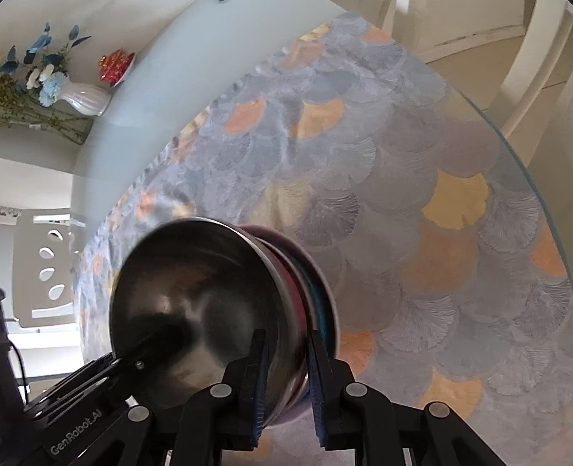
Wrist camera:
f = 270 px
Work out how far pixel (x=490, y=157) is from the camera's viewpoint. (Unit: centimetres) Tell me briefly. That's 15.5 centimetres.
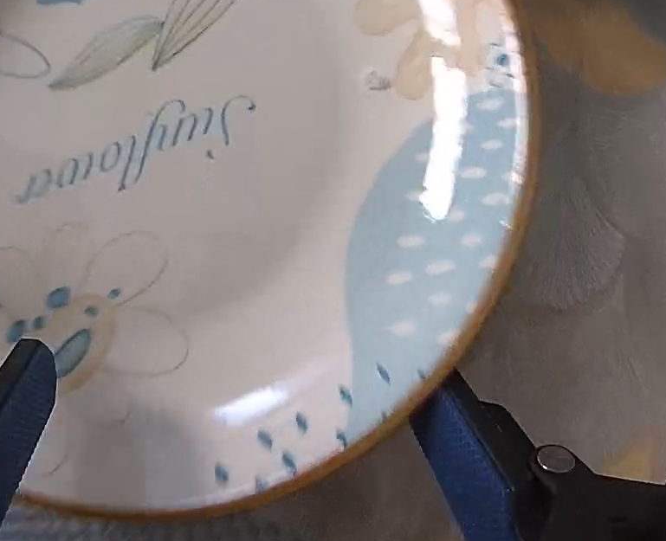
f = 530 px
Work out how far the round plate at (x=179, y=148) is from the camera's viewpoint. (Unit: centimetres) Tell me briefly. That's 13.7 centimetres.
